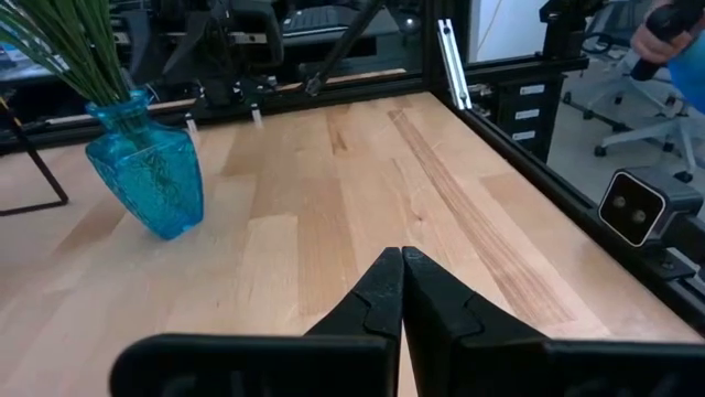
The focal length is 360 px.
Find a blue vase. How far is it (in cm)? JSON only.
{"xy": [143, 158], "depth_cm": 29.2}
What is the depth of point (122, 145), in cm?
28.5
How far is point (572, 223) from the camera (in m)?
0.305
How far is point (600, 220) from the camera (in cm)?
28.1
